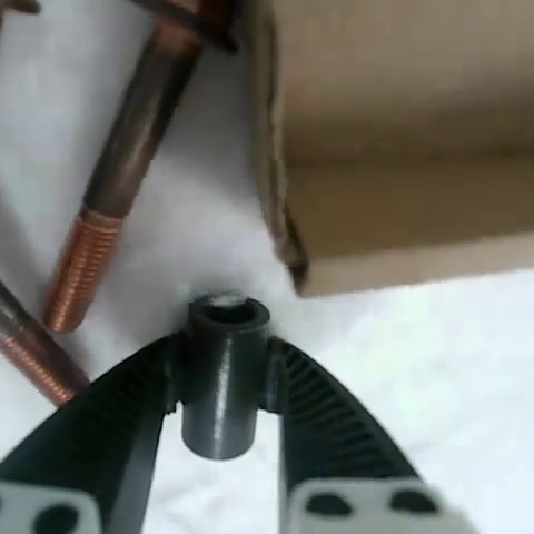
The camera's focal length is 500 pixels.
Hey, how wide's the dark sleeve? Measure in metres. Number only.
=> 0.018
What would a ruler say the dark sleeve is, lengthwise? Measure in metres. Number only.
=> 0.039
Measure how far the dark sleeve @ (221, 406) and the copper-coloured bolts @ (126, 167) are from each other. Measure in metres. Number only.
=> 0.057
